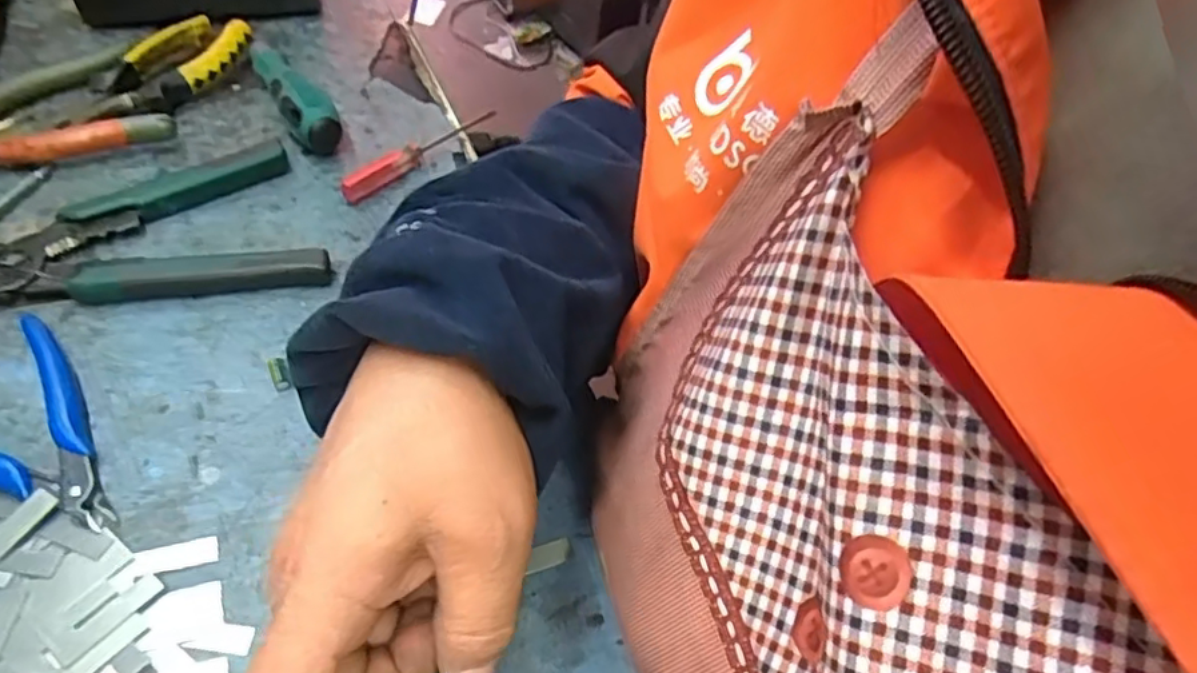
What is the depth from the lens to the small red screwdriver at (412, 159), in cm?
47.1
